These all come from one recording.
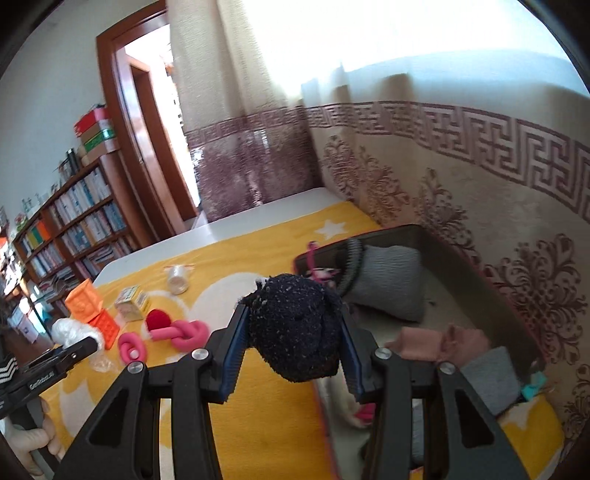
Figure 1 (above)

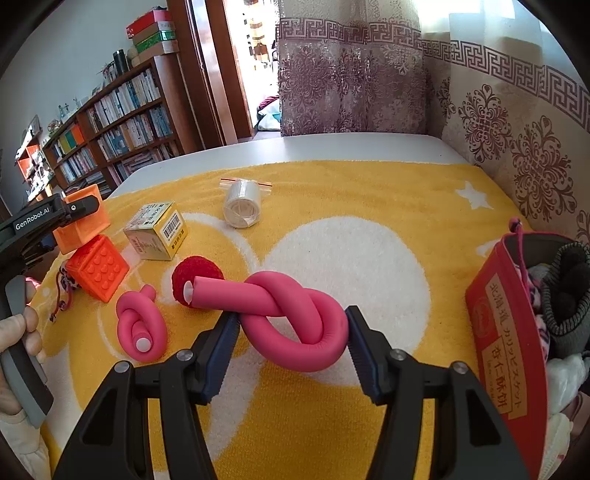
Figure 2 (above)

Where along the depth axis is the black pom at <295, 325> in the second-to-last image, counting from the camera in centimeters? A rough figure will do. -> 9 centimetres
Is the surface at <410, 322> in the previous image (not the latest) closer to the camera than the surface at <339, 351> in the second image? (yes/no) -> no
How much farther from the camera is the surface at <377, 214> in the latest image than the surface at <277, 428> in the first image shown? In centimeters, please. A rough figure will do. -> 6 centimetres
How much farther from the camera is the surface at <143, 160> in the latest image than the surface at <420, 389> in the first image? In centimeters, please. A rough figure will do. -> 114 centimetres
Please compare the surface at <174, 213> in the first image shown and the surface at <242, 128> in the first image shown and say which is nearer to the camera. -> the surface at <242, 128> in the first image shown
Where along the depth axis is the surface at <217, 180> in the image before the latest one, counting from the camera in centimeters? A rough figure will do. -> 59 centimetres
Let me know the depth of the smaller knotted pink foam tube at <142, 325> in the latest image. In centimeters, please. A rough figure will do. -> 14 centimetres
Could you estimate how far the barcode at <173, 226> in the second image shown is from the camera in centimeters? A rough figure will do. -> 21 centimetres
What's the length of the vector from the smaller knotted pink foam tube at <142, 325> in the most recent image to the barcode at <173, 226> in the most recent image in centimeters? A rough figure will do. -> 11 centimetres
